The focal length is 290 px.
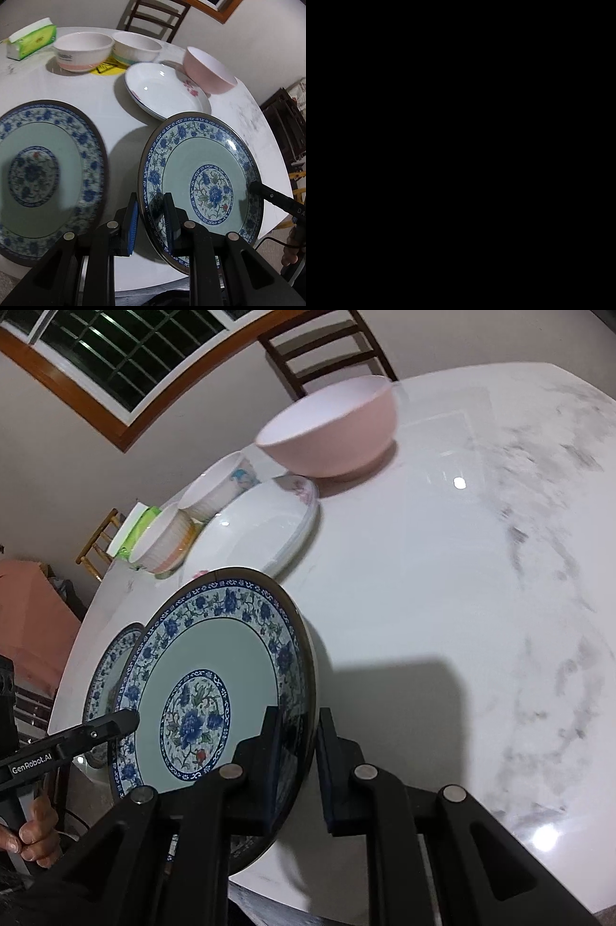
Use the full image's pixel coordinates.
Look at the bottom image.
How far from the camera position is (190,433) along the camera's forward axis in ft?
3.361

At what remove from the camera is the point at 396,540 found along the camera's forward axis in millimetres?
207

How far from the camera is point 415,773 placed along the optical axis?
0.403 feet

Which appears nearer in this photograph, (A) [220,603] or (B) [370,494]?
(A) [220,603]

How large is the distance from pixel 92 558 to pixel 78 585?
66.7 centimetres

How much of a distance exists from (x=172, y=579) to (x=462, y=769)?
40.9cm

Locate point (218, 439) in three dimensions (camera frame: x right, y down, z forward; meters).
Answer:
(-0.381, -0.793, 1.060)

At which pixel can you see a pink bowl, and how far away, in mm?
(334, 433), 201 mm

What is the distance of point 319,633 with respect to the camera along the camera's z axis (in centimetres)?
20.0

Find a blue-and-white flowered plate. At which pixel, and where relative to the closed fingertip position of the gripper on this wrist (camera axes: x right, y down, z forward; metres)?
(205,651), offset (-0.066, -0.022, 0.063)

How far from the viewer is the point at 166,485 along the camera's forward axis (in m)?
1.257

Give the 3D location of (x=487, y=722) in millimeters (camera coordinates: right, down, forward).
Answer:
(89, 49, 117)

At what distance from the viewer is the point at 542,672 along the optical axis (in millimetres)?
111

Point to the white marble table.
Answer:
(490, 593)

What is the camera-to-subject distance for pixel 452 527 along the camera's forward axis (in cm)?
18.6

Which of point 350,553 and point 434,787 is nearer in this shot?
point 434,787

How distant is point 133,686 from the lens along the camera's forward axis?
8.28 inches

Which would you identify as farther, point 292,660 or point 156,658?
point 156,658

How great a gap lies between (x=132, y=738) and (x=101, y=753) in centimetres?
4.3

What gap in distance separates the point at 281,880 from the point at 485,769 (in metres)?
0.130
